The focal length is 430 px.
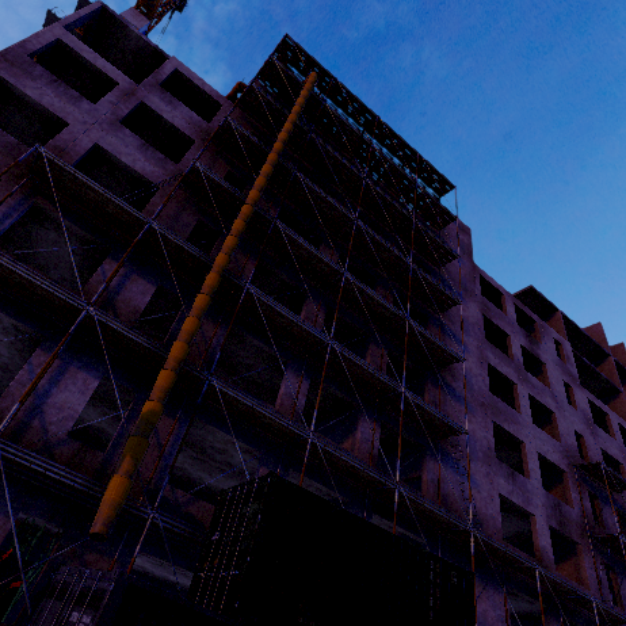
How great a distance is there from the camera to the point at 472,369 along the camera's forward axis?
2627 centimetres

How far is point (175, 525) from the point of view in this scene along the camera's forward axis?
10.6 metres

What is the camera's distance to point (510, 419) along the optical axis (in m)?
26.4

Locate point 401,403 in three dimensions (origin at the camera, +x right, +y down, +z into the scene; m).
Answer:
(3.54, 3.64, 18.18)

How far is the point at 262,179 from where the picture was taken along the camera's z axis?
58.1 ft

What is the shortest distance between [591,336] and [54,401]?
48735 mm

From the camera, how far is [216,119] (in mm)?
21564

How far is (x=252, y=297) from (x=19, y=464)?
885cm

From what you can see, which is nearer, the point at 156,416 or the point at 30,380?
the point at 156,416

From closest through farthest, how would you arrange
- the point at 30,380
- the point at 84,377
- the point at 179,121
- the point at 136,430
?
the point at 136,430 → the point at 30,380 → the point at 84,377 → the point at 179,121

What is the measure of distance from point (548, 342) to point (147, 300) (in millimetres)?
31345

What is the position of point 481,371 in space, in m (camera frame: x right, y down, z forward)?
(9.88, 3.44, 26.82)

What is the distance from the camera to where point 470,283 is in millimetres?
31305

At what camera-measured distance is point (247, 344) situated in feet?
59.9

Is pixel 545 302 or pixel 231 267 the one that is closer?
pixel 231 267

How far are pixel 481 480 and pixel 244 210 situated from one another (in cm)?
1717

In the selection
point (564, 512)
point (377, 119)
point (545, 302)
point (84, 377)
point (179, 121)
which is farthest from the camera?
point (545, 302)

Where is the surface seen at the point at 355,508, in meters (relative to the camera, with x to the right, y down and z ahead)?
(1.52, 7.26, 16.56)

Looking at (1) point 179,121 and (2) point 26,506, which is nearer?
(2) point 26,506

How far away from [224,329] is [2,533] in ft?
29.0

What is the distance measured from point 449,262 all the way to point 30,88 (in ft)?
78.4

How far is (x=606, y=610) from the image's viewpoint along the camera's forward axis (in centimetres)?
2152

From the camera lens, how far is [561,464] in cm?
2781
